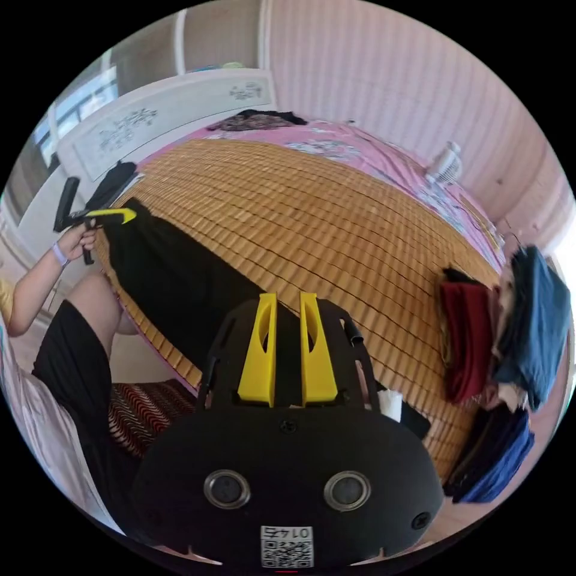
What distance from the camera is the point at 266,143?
69.1 cm

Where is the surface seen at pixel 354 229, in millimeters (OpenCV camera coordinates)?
(175, -173, 418)

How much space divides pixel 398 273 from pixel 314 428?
1.385 ft

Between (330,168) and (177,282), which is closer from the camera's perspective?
(177,282)

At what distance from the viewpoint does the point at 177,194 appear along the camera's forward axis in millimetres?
460

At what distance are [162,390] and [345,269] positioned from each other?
815 mm

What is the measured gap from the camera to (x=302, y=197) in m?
0.47

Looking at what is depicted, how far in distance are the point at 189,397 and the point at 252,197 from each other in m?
0.84

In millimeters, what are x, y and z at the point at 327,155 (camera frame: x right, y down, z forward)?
(184, -678, 654)

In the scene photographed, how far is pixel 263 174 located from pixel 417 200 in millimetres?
664

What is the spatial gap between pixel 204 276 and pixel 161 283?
0.356 ft

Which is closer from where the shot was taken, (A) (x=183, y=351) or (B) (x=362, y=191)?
(A) (x=183, y=351)

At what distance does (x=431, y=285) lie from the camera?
0.36 meters

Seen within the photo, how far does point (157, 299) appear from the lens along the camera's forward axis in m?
0.30

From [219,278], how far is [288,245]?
0.17 metres

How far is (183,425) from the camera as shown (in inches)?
1.61

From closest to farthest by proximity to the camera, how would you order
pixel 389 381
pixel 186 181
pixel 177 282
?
pixel 389 381
pixel 177 282
pixel 186 181

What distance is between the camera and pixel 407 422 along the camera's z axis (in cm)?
21.7

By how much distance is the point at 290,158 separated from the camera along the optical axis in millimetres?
605

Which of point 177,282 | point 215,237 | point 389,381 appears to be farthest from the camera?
point 215,237

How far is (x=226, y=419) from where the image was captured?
0.147ft

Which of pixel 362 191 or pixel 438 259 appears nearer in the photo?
pixel 438 259

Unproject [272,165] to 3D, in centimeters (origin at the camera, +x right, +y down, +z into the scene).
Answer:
(-7.2, -51.4, 56.0)
